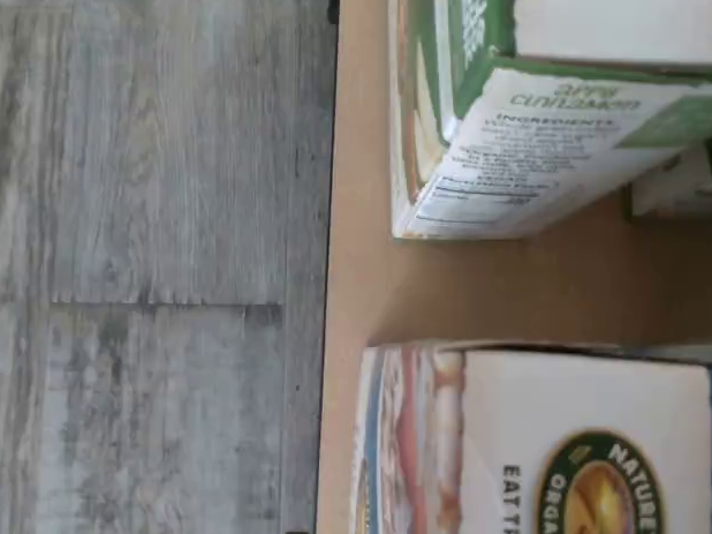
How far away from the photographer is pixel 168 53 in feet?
1.373

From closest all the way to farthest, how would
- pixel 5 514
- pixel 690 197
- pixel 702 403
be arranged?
pixel 702 403, pixel 690 197, pixel 5 514

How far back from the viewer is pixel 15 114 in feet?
1.359

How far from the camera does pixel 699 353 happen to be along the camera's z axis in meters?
0.258

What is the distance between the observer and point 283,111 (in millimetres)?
413

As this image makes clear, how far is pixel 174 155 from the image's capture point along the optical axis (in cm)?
41.0

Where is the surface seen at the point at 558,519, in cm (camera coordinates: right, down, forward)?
(3.3, 4.1, 11.2)

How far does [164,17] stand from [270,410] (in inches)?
9.45

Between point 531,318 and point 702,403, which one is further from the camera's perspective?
point 531,318

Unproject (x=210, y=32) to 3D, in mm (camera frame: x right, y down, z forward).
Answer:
(-87, -139, 420)

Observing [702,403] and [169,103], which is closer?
[702,403]

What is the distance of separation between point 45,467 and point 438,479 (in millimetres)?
334

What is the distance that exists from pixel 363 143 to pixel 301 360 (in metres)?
0.133

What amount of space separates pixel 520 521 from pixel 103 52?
1.287 feet

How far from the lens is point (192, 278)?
40.0cm

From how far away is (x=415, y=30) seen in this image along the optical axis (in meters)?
0.211

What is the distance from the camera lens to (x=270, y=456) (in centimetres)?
38.7

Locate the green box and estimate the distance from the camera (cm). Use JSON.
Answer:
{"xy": [540, 126], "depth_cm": 15.3}
